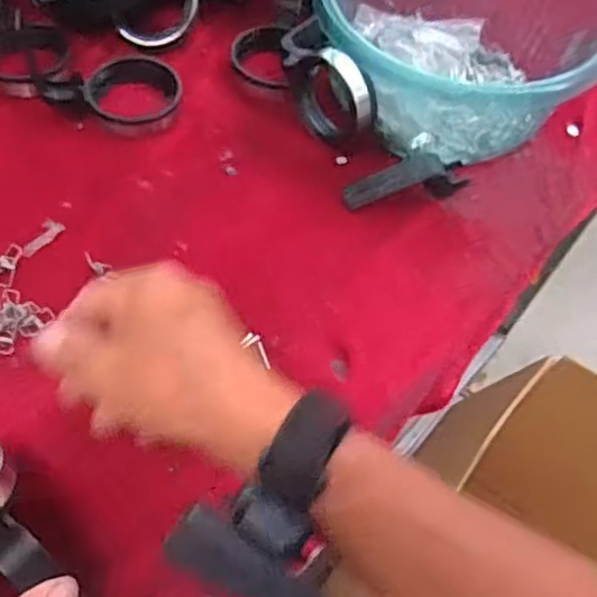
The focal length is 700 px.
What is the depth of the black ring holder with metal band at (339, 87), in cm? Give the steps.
Endpoints: (311, 54), (354, 138)
Physical span ~ 6.9 cm
Span in the image = sqrt((354 - 311)**2 + (138 - 54)**2) = 94 px
Depth = focal length * physical span / span in the image = 700 * 6.9 / 94 = 51.4 cm
